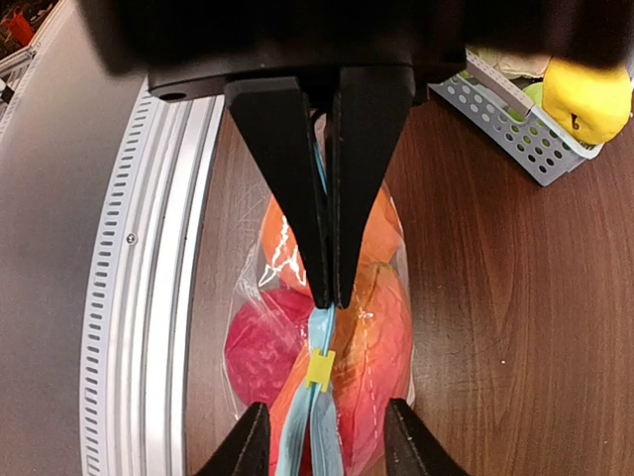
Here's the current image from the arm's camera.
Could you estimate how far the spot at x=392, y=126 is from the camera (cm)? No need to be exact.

Around 8 centimetres.

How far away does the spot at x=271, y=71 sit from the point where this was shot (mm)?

Around 75 millimetres.

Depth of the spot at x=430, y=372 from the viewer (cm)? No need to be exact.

Around 25 centimetres.

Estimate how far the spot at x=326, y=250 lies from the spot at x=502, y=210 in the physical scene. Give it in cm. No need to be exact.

Around 24 centimetres.

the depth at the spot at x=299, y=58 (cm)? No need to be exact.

Around 7 centimetres.

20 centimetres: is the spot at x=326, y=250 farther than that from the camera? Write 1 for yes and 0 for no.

0

